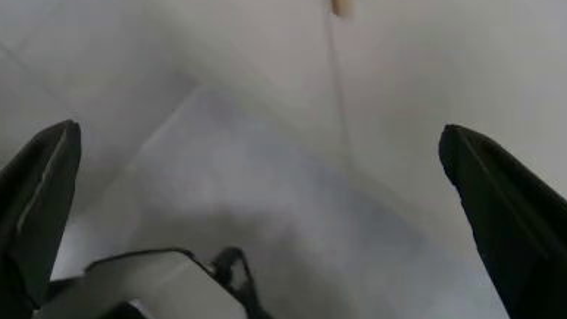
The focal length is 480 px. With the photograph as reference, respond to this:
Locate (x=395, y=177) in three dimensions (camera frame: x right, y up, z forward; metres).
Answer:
(0.151, -0.024, 0.684)

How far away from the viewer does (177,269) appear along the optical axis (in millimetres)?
645

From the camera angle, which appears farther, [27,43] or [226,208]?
[226,208]

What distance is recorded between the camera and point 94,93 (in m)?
0.83

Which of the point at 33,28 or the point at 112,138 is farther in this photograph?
the point at 112,138

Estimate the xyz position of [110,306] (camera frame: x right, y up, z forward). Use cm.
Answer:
(-24.3, -20.6, 65.5)

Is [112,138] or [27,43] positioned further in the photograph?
[112,138]

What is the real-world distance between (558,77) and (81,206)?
88.9cm

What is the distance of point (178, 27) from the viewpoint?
766 millimetres

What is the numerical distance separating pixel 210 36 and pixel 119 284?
38.4 centimetres

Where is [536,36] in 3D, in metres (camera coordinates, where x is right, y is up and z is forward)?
(0.146, 0.072, 0.296)

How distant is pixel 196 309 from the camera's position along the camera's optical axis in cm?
61.9

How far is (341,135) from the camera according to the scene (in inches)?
27.06

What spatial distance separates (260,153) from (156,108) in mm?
237

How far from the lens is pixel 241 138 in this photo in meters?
0.96

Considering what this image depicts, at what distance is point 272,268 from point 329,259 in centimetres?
10.1

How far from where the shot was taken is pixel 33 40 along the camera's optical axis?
0.69m

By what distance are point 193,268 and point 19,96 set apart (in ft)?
1.30

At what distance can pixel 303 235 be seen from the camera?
0.87 meters

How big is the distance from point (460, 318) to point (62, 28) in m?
0.76

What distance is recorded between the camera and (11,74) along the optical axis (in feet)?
2.28
